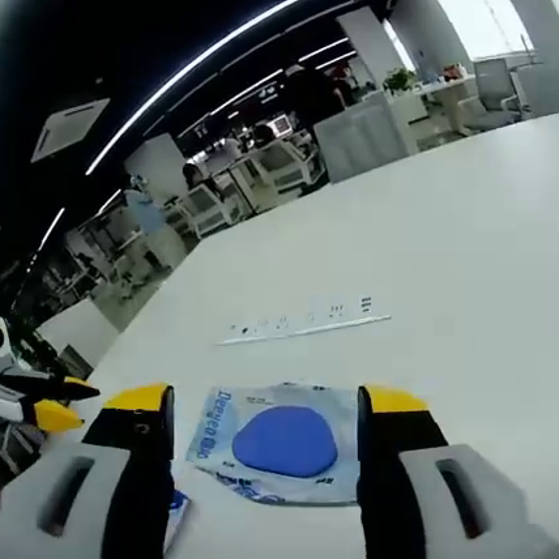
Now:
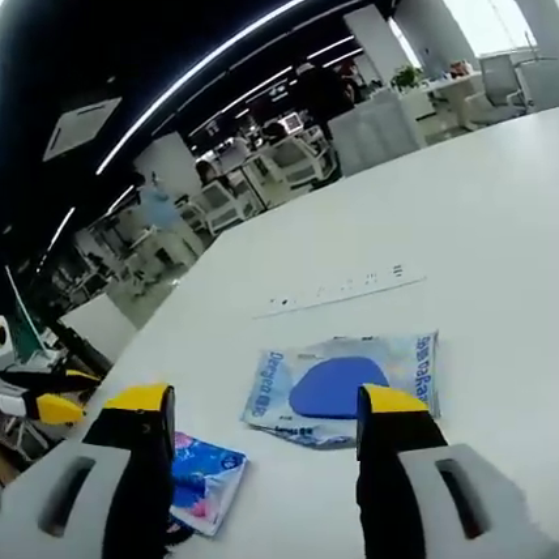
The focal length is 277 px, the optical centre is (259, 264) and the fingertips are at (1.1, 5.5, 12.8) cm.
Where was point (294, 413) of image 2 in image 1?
[236, 461]
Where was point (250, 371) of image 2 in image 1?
[198, 409]
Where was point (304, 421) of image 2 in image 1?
[246, 471]
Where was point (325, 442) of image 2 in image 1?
[262, 497]
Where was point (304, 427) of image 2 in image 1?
[244, 478]
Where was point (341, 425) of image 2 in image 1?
[279, 481]
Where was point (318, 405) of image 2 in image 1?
[260, 457]
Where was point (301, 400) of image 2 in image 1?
[244, 448]
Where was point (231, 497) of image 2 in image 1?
[172, 537]
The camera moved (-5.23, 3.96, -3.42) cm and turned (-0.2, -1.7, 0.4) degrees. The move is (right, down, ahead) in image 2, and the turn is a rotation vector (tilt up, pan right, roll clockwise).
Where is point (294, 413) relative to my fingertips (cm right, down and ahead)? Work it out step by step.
Same point in image 1: (236, 461)
Lens distortion: too large to triangulate
Depth by eye ≈ 26.5 cm
Right of the camera ≈ 3.7 cm
Down from the camera ≈ 16.1 cm
From the fingertips = (right, down, depth) - fingertips = (3.7, 16.1, 26.5) - (1.1, 5.5, 12.8) = (2.6, 10.6, 13.7) cm
Would the fingertips close on that exact spot? no
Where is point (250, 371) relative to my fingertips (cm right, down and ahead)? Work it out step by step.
Same point in image 1: (198, 409)
Lens distortion: too large to triangulate
Depth by eye ≈ 37.5 cm
Right of the camera ≈ -1.4 cm
Down from the camera ≈ 15.4 cm
From the fingertips = (right, down, depth) - fingertips = (-1.4, 15.4, 37.5) - (1.1, 5.5, 12.8) = (-2.5, 9.9, 24.7) cm
Would the fingertips close on that exact spot? no
